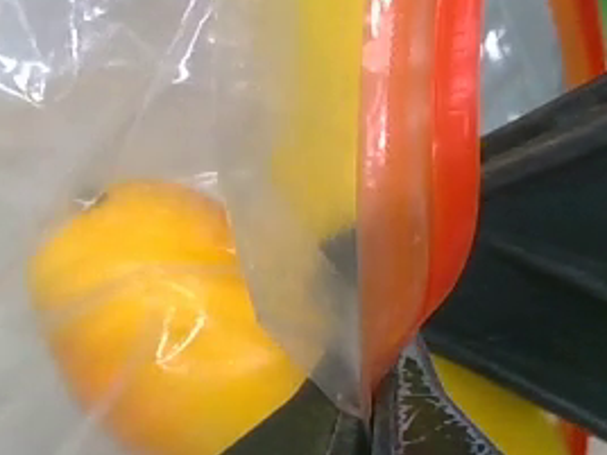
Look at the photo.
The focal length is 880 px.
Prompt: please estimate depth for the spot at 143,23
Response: 15.0 inches

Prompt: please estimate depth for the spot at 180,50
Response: 14.8 inches

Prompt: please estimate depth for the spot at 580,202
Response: 5.4 inches

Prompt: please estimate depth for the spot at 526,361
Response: 6.0 inches

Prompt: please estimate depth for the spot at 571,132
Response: 5.3 inches

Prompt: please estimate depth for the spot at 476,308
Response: 6.1 inches

